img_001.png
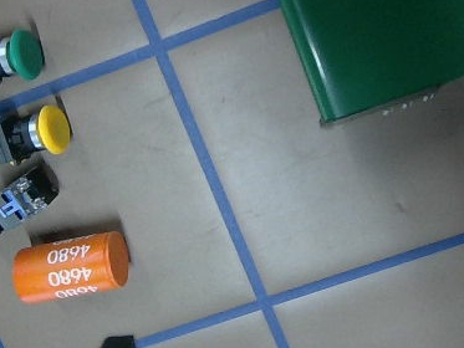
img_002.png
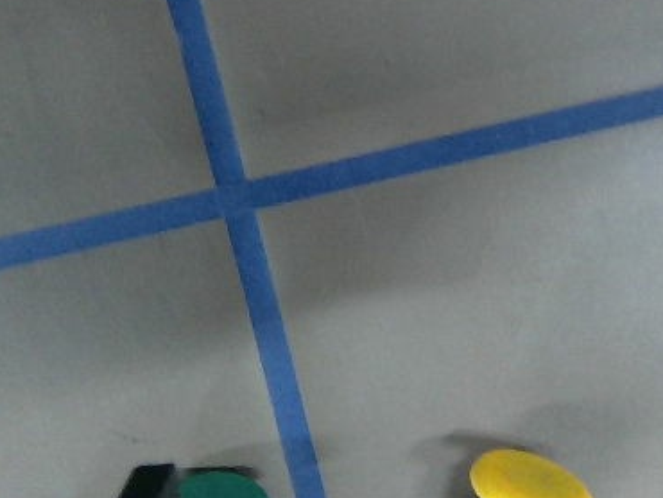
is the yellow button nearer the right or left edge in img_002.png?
Right

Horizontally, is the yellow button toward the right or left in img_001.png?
Left

